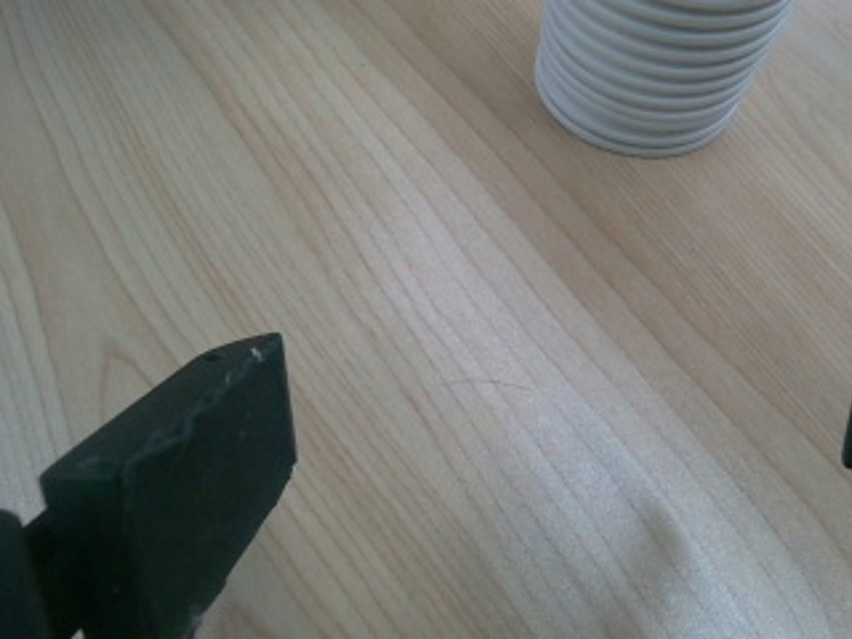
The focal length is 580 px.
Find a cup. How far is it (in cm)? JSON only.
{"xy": [648, 62], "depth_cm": 16.1}
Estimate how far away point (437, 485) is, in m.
0.137
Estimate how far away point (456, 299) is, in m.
0.161
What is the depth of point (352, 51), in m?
0.205
